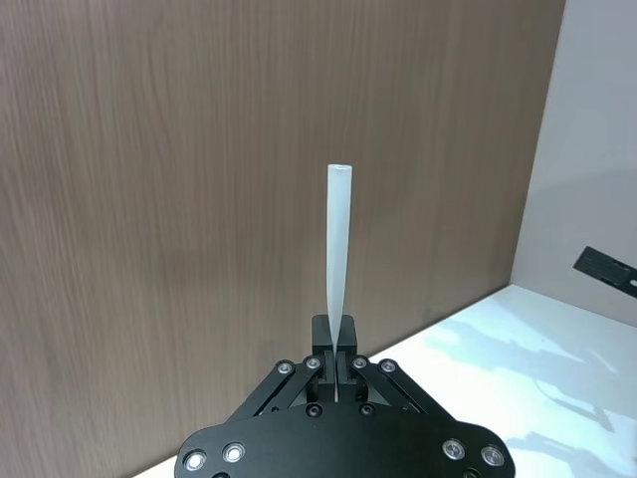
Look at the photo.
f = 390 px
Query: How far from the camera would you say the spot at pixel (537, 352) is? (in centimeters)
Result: 58 centimeters
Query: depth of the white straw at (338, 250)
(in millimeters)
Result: 153 millimeters
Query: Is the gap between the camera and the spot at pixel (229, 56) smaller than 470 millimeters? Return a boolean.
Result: True
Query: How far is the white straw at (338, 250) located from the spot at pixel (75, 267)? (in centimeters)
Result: 22 centimeters
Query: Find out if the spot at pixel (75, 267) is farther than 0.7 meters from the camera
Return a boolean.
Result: False
